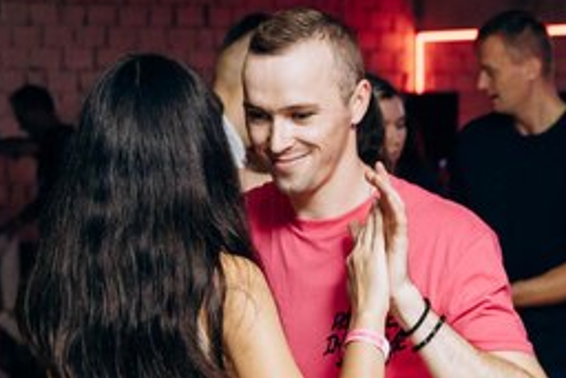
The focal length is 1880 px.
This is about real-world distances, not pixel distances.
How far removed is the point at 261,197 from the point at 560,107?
2065 mm

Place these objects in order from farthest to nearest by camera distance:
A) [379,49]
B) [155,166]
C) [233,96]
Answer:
[379,49] > [233,96] > [155,166]

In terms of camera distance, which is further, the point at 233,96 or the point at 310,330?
the point at 233,96

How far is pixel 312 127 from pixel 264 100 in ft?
0.22

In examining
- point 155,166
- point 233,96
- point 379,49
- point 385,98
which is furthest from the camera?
point 379,49

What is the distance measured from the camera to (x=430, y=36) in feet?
43.0

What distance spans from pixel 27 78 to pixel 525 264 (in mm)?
7318

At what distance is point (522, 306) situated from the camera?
4331 millimetres

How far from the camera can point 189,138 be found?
215 cm

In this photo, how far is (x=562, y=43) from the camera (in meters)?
13.0

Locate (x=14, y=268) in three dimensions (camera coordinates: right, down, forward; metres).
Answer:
(-1.48, 0.44, 10.37)

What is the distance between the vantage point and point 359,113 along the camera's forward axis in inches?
93.9

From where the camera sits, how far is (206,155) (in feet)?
7.11

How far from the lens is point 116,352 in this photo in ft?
7.08

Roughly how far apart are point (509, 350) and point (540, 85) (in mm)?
2167

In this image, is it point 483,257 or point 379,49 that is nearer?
point 483,257

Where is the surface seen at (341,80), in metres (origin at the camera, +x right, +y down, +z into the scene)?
(0.07, -0.13, 2.33)

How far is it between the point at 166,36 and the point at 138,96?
9967 mm

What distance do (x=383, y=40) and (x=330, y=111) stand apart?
1073cm

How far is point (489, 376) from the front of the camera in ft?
7.40

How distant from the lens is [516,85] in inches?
174

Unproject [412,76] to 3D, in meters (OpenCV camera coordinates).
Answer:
(0.91, -0.79, 13.21)
